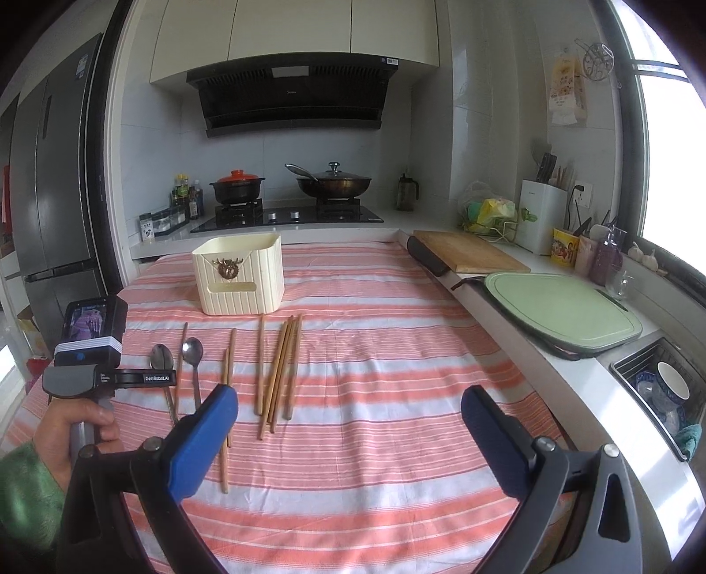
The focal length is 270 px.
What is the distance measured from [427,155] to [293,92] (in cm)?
69.5

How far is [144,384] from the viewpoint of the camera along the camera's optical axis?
0.21 m

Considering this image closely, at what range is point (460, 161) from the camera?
893mm

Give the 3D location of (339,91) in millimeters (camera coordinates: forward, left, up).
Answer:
(968, 44, 990)

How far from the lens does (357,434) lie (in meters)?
0.27

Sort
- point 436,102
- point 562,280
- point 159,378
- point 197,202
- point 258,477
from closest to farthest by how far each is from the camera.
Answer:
1. point 258,477
2. point 159,378
3. point 562,280
4. point 436,102
5. point 197,202

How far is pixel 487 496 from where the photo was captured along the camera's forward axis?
0.627 feet

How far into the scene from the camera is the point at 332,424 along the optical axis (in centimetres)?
28.5

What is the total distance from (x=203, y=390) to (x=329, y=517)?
23.1 centimetres

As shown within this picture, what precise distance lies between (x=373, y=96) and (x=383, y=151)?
33.2cm

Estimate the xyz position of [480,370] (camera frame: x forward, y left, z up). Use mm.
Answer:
(356, -193, -96)

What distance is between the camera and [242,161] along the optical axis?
1217 mm

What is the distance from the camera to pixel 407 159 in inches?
51.65

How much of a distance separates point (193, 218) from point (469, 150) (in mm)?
1330

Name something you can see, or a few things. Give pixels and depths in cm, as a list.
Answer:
- pot (238, 188): 98.7 cm
- gold emblem (229, 270): 44.3 cm

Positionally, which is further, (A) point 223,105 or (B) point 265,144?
(B) point 265,144

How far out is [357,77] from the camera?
0.91 m

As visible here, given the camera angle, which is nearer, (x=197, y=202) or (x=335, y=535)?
(x=335, y=535)
